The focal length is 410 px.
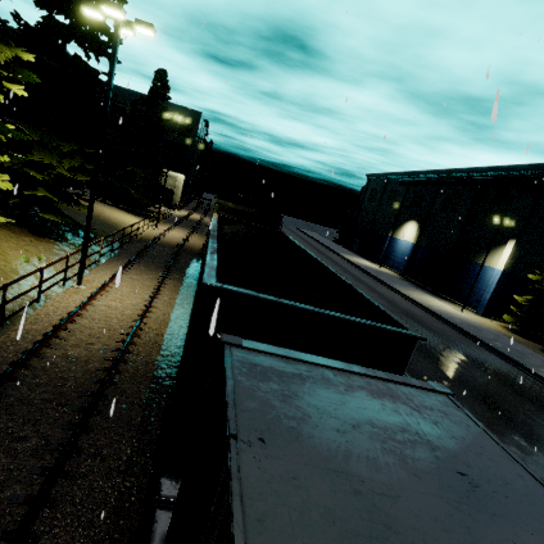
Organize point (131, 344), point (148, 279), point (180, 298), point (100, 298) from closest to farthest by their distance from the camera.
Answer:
point (131, 344)
point (100, 298)
point (180, 298)
point (148, 279)

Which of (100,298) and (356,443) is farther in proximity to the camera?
(100,298)

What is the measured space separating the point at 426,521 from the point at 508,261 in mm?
48285

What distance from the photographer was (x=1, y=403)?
8101 millimetres

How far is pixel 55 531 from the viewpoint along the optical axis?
5578 mm

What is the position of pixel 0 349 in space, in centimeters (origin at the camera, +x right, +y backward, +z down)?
(-714, -1029, 207)

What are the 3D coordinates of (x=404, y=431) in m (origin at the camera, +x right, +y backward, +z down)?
(1.04, -3.15, 1.27)

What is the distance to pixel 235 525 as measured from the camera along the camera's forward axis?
172 cm

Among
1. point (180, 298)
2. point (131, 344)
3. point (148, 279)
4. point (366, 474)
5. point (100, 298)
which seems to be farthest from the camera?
point (148, 279)

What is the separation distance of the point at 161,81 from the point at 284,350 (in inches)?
1828

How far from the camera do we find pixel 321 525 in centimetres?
188

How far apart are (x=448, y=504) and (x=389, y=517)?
514 mm

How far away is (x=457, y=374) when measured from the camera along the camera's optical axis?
21.2 meters

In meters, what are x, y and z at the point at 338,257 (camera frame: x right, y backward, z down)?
(10.38, -66.57, -1.90)

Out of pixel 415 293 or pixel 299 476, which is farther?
pixel 415 293

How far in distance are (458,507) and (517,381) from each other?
2485 centimetres

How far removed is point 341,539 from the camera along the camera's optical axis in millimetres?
1831

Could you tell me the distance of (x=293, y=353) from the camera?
4.08 m

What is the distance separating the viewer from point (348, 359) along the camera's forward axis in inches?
218

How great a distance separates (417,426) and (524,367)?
27834 millimetres

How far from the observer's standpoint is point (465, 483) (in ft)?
8.73

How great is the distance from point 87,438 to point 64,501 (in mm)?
1726

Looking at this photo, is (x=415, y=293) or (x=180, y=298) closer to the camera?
(x=180, y=298)
